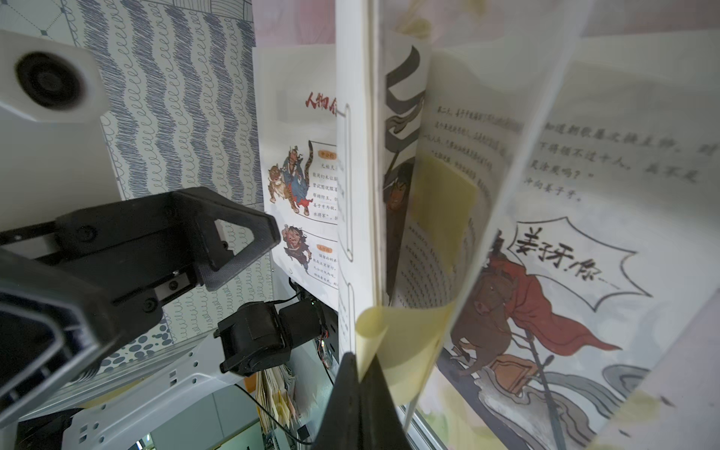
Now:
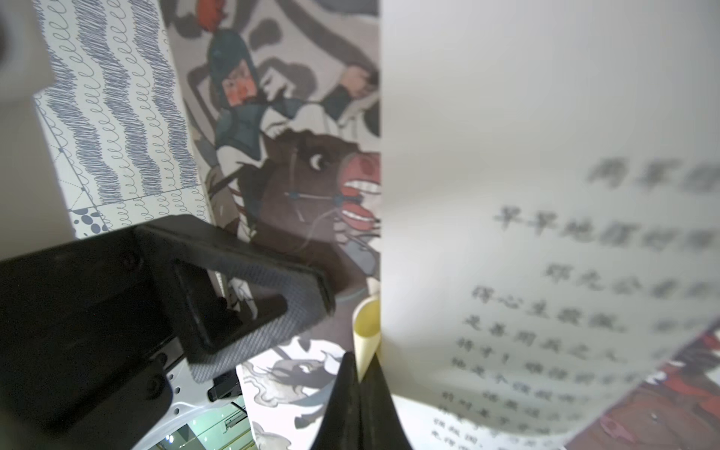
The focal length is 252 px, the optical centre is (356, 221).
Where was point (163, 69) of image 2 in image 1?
[201, 120]
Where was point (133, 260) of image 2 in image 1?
moved
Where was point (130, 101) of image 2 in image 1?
[174, 143]
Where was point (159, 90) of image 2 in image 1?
[196, 135]
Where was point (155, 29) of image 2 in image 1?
[199, 92]
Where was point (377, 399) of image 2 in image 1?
on the gripper
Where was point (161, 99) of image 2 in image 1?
[196, 141]
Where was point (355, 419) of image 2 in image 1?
on the gripper
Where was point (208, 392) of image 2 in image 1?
[221, 364]
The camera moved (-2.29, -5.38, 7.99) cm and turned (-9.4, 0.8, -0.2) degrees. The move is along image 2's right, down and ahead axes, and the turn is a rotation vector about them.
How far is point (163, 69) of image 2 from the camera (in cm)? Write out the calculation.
Same point in image 1: (201, 120)
Lens distortion: small, but non-square pixels can throw off triangulation
Depth ≈ 38.0 cm
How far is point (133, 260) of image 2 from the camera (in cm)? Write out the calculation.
Same point in image 1: it moved, so can't triangulate
Depth ≈ 10.8 cm
